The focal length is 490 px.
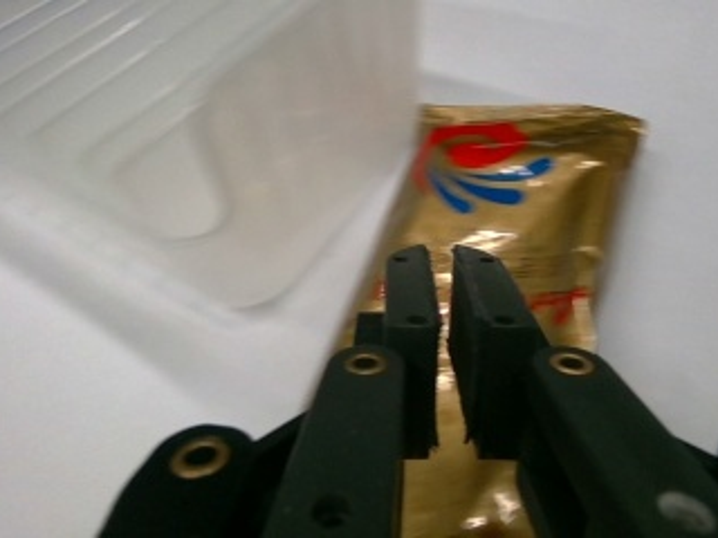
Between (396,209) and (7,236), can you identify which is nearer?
(396,209)

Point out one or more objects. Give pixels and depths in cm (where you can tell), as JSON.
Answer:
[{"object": "packet", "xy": [550, 191], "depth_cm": 18.1}, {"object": "container wall", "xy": [200, 135]}]

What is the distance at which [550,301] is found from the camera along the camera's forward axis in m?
0.160

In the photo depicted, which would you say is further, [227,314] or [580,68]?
[580,68]

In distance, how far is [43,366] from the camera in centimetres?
20.2

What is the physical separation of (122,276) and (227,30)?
0.146m

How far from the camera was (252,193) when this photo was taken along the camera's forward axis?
0.168 m

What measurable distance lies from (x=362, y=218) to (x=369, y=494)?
0.166m

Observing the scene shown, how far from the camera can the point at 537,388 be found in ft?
0.220

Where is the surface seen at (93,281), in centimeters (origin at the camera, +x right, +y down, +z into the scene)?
(-11.7, 0.5, 22.4)

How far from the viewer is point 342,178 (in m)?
0.199

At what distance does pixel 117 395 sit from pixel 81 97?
18.4 centimetres

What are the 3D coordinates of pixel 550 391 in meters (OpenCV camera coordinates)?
(0.026, 0.016, 0.064)

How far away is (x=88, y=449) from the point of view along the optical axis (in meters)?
0.175

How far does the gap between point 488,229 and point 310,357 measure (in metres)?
0.080

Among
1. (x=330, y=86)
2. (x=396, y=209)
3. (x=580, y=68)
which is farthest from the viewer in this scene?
(x=580, y=68)

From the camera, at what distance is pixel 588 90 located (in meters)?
0.232

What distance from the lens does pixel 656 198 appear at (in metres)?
0.188
